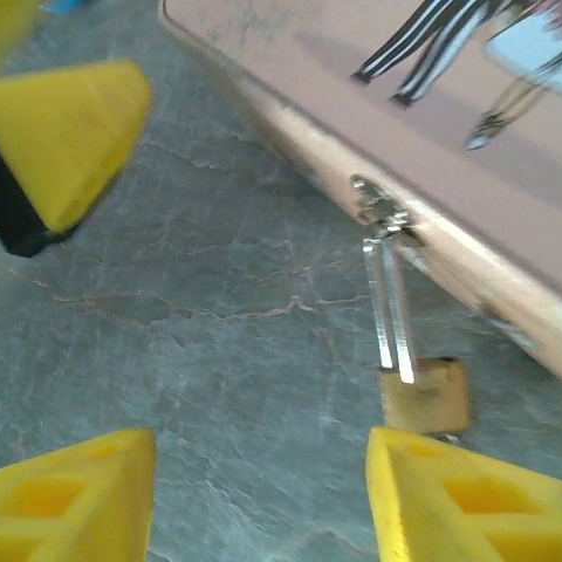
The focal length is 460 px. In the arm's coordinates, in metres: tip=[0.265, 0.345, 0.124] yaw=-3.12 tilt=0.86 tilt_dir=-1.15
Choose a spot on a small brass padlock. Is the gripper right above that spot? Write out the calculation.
Small brass padlock: pixel (426, 396)
Where the gripper would land: (369, 439)
Gap right in the picture ≈ 0.025 m
Gap up in the picture ≈ 0.014 m
Picture right, in the arm's axes = (cos(yaw), sin(yaw)) = (cos(-3.12), sin(-3.12)) = (-1.000, -0.022)
Picture up, in the arm's axes = (-sin(yaw), cos(yaw)) = (0.022, -1.000)
Move = gap right × picture right + gap up × picture up = 0.025 × (-1.000, -0.022) + 0.014 × (0.022, -1.000) = (-0.025, -0.015) m
Goal = tip + move = (0.265, 0.345) + (-0.025, -0.015) = (0.240, 0.330) m
Distance to move = √((-0.025)² + (-0.015)²) = 0.029 m
Lined up (within 0.02 m)? 0.029 ≥ 0.02, so no
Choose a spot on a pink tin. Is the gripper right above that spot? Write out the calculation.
Pink tin: pixel (491, 176)
Where the gripper would land: (369, 439)
Gap right in the picture ≈ 0.051 m
Gap up in the picture ≈ 0.061 m
Picture right, in the arm's axes = (cos(yaw), sin(yaw)) = (cos(-3.12), sin(-3.12)) = (-1.000, -0.022)
Picture up, in the arm's axes = (-sin(yaw), cos(yaw)) = (0.022, -1.000)
Move = gap right × picture right + gap up × picture up = 0.051 × (-1.000, -0.022) + 0.061 × (0.022, -1.000) = (-0.050, -0.062) m
Goal = tip + move = (0.265, 0.345) + (-0.050, -0.062) = (0.215, 0.283) m
Distance to move = √((-0.050)² + (-0.062)²) = 0.080 m
Lined up (within 0.02 m)? 0.080 ≥ 0.02, so no
